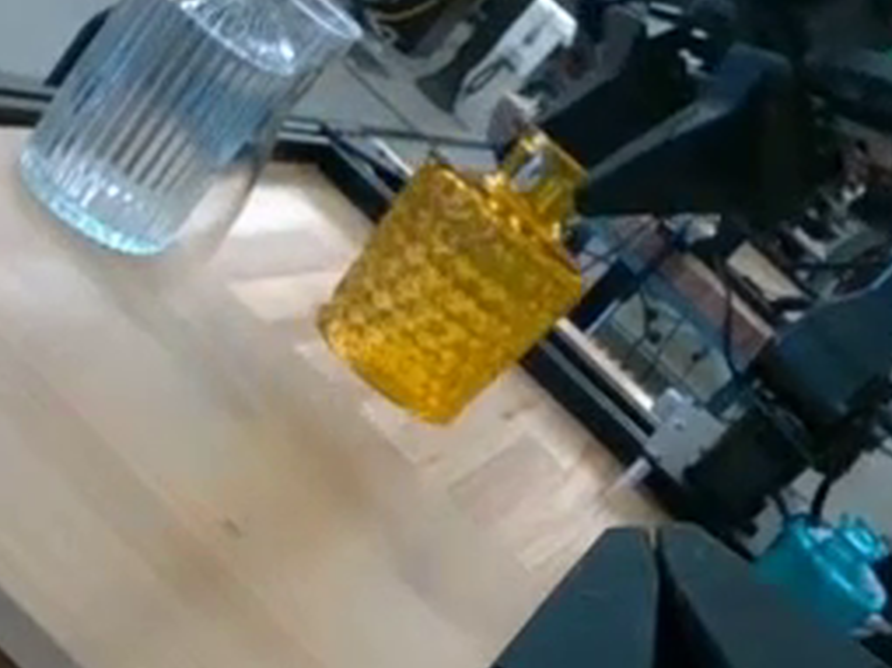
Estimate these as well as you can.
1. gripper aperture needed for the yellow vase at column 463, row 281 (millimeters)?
The yellow vase at column 463, row 281: about 70 millimeters.
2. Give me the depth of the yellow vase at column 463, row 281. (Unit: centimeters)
I'd say 39.0 centimeters.
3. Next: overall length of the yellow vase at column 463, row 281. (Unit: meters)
Best guess, 0.106 meters.
